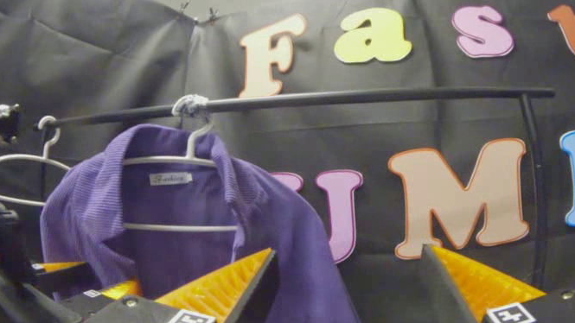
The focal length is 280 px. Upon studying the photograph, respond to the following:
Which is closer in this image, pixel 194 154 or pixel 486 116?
pixel 194 154

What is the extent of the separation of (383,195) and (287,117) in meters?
0.358

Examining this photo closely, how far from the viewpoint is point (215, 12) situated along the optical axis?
1.079 meters

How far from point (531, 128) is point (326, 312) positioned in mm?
438

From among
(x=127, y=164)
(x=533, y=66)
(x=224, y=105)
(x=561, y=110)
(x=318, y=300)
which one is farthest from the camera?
(x=533, y=66)

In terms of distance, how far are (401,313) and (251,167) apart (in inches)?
21.85

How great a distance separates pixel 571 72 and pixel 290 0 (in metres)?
1.027

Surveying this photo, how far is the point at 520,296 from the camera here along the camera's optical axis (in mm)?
64

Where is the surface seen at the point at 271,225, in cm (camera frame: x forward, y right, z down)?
(37.4, -2.4, 10.1)

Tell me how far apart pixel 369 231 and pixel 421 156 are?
238 mm

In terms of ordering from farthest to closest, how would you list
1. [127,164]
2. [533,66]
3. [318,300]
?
[533,66]
[318,300]
[127,164]

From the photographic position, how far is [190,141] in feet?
1.134

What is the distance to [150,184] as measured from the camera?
31.5cm

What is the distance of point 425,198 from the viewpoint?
1.870 ft

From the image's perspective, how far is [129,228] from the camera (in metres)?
0.285

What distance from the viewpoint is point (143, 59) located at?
0.811m

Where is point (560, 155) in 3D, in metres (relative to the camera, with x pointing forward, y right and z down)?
(0.428, 0.659, 0.004)

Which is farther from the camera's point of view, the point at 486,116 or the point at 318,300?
the point at 486,116

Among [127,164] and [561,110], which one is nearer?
[127,164]

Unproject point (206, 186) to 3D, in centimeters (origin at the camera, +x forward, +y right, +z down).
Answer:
(35.6, -10.9, 3.9)

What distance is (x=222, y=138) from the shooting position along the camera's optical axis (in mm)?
878

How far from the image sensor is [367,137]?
0.662m

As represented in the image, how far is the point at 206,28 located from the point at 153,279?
1.150m
